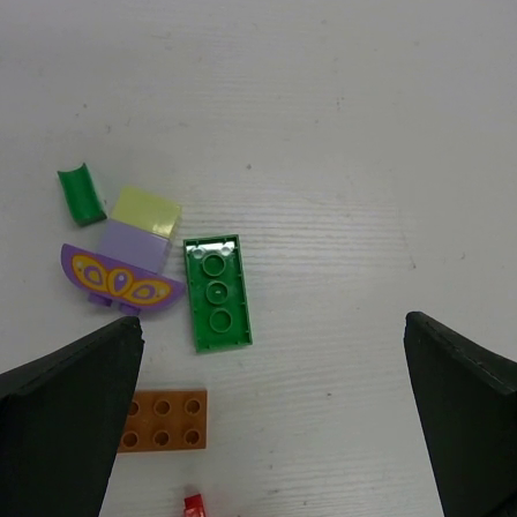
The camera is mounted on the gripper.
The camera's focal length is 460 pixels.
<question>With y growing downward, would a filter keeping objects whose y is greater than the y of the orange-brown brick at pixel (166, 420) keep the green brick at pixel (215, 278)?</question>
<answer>no</answer>
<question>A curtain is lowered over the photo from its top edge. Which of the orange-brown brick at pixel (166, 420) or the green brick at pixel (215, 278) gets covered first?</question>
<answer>the green brick</answer>
